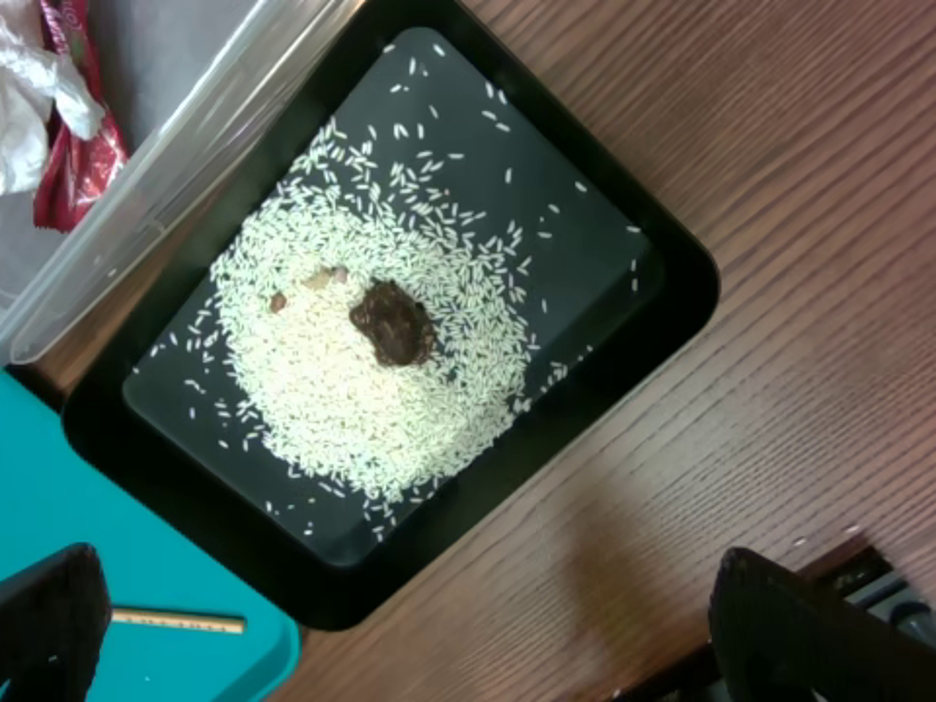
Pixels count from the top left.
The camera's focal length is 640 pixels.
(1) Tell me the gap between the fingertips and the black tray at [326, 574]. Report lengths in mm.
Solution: roughly 290 mm
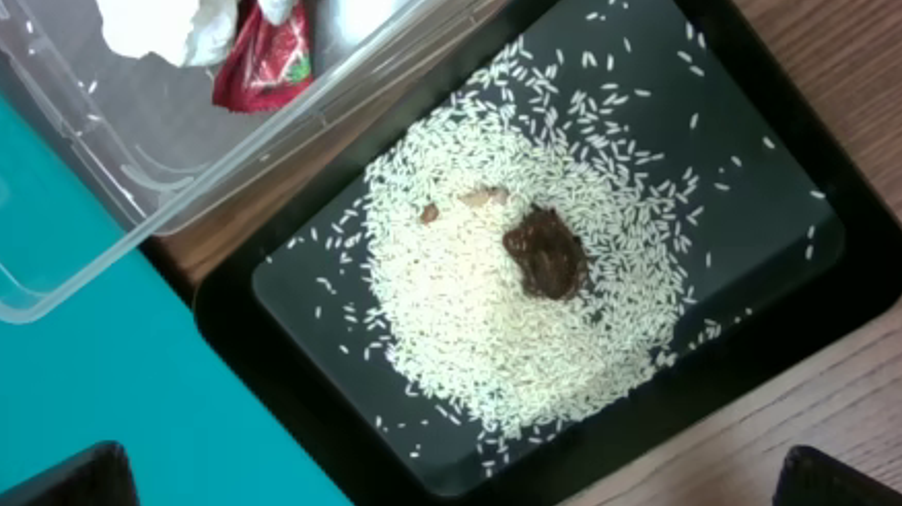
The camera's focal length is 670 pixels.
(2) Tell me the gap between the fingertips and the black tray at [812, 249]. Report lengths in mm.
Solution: roughly 261 mm
